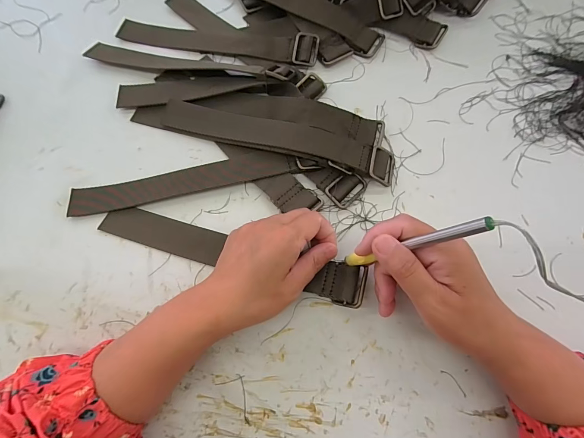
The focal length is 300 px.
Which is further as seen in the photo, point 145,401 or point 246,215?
point 246,215

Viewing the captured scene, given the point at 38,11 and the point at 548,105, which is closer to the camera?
the point at 548,105

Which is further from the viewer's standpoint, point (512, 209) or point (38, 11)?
point (38, 11)

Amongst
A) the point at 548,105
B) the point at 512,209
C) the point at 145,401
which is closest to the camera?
the point at 145,401

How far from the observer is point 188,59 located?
394mm

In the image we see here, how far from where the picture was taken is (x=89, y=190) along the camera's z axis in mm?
336

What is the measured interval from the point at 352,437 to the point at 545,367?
0.150 metres

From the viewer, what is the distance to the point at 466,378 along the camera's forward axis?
0.262 m

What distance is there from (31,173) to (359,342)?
39.3 cm

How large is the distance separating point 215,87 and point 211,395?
13.04 inches

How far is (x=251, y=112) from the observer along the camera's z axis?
353 millimetres

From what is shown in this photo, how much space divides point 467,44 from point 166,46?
392 millimetres

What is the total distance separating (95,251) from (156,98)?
0.192 meters

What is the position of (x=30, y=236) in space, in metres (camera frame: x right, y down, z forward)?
(-0.264, 0.018, 0.306)

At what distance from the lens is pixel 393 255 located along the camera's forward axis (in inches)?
8.69

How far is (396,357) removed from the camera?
0.269 metres

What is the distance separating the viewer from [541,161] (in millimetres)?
328

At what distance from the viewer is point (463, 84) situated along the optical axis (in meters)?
0.366

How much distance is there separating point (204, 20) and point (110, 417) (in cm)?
45.6

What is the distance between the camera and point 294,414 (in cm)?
25.2

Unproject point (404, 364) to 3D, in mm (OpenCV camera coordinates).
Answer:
(100, 129, 267)

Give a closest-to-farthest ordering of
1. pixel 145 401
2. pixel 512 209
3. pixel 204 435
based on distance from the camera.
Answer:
pixel 145 401, pixel 204 435, pixel 512 209

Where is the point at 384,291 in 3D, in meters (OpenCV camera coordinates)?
(0.076, 0.059, 0.249)
